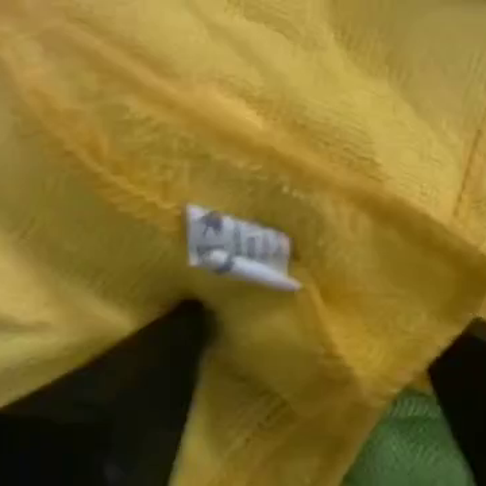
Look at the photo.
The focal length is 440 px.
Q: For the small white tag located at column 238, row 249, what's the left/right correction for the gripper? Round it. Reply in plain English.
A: Should be 2 cm left.
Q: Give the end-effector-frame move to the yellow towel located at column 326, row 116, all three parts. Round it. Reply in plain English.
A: The move is 0 cm right, 5 cm up and 1 cm forward.
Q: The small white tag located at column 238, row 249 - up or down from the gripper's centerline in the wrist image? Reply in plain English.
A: Go up to aim at the small white tag located at column 238, row 249.
